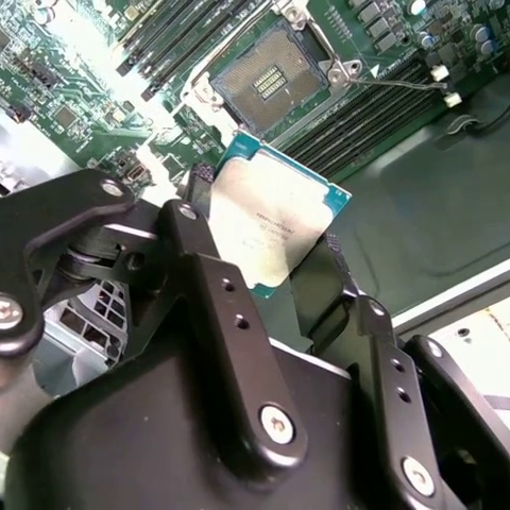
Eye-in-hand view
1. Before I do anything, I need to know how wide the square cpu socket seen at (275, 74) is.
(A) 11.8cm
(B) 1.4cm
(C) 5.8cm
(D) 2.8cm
(C)
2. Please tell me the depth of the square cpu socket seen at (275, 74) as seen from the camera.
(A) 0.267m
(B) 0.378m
(A)
